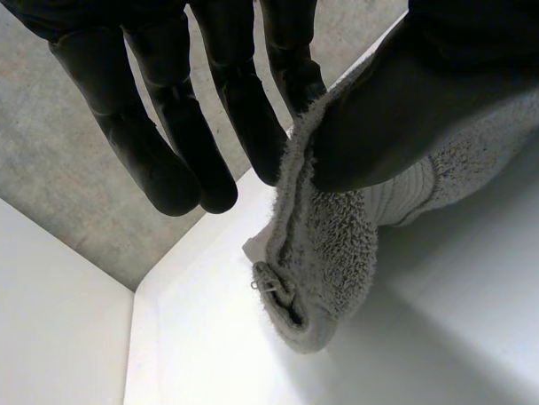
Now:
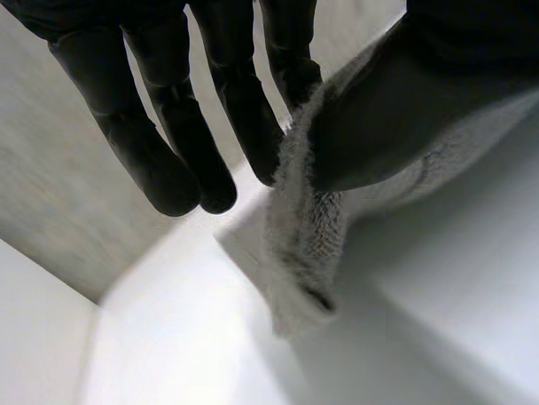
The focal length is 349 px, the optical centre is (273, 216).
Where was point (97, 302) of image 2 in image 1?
[135, 290]
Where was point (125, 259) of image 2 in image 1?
[158, 249]
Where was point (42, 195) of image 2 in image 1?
[81, 191]
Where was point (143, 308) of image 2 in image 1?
[178, 292]
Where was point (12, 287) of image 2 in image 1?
[61, 274]
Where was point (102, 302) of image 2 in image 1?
[139, 290]
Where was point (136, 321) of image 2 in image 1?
[173, 303]
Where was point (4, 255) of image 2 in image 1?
[51, 246]
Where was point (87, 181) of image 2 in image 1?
[121, 177]
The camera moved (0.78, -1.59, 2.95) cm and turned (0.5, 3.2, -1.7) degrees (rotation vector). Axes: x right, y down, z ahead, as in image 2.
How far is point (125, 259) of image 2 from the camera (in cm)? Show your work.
In image 1: (158, 249)
Lens distortion: small
With the camera's turn undone = (158, 249) rotated by (-0.5, -3.2, 1.7) degrees = (135, 249)
Shift in x = 135 − 125 = 10 px
Pixels from centre = 135 − 273 = -138 px
Depth = (focal length × move right − pixels from centre × move ahead) / shift = (349 × 0.78 − (-138) × 2.95) / 10 = (272.22 − (-407.1)) / 10 = 679.32 / 10 = 67.9 cm
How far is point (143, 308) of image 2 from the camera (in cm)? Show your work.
In image 1: (178, 292)
Lens distortion: small
With the camera's turn undone = (178, 292) rotated by (-0.5, -3.2, 1.7) degrees = (154, 293)
Shift in y = 293 − 308 = -15 px
Pixels from centre = 293 − 216 = 77 px
Depth = (focal length × move down − pixels from centre × move ahead) / shift = (349 × (-1.59) − 77 × 2.95) / (-15) = (-554.91 − 227.15) / (-15) = -782.06 / (-15) = 52.1 cm
